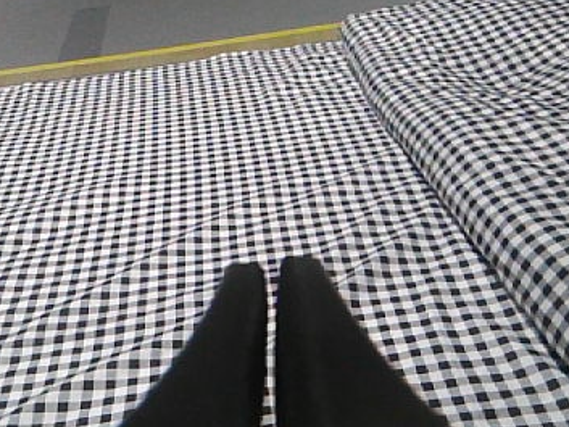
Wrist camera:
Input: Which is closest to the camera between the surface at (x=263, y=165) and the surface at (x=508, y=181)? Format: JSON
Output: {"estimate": "surface at (x=508, y=181)"}
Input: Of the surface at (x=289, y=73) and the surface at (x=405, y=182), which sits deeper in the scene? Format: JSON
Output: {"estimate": "surface at (x=289, y=73)"}
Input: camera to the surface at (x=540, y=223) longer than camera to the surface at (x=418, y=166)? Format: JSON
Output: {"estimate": false}
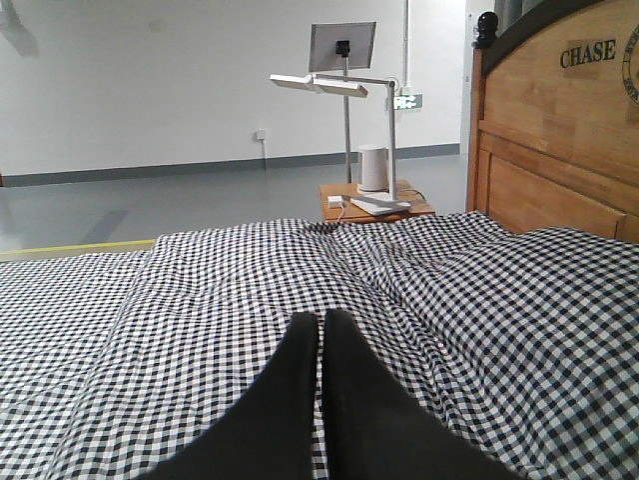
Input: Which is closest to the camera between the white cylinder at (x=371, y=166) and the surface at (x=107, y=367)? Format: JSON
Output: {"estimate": "surface at (x=107, y=367)"}
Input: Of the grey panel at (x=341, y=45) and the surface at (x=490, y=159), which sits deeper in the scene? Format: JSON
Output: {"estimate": "grey panel at (x=341, y=45)"}
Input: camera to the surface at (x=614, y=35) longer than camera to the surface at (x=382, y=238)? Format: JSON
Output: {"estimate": false}
